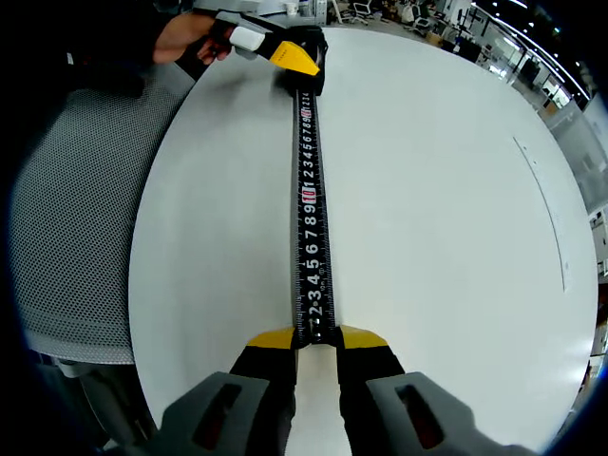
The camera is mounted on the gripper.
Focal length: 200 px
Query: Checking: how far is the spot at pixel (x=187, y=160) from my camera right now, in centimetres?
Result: 17.8 cm
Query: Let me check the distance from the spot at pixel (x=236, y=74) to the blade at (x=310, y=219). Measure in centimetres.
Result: 29.8 cm
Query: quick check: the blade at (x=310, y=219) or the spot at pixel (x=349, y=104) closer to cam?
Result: the blade at (x=310, y=219)
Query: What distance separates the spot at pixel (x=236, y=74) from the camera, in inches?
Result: 9.3 in
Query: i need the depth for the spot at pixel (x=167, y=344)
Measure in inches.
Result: 4.8 in
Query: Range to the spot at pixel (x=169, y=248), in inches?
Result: 5.8 in
